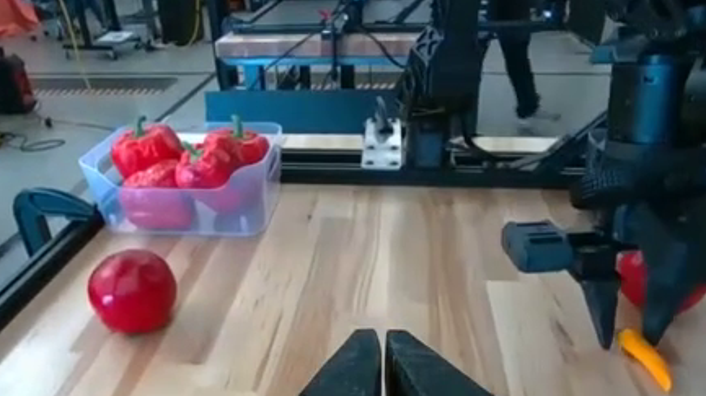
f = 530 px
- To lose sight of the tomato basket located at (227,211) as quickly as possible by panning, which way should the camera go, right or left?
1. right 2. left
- 1
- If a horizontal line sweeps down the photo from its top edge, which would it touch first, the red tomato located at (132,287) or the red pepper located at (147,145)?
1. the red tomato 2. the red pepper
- 2
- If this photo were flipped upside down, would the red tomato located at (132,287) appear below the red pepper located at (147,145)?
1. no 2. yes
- 1
